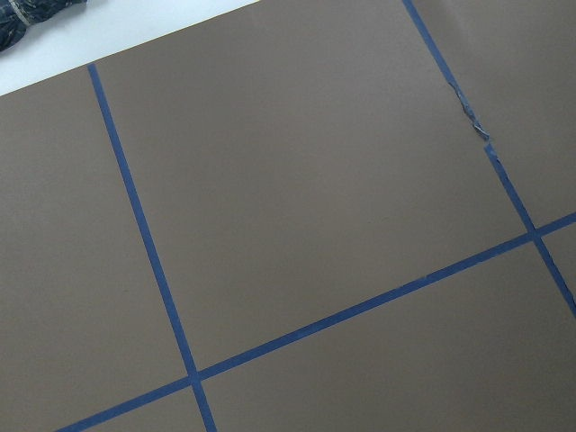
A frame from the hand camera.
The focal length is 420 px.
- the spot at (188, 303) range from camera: 45 cm.
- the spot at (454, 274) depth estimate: 45 cm.
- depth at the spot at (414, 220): 47 cm.
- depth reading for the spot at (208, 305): 45 cm.
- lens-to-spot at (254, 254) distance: 46 cm.
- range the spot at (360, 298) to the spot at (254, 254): 13 cm.
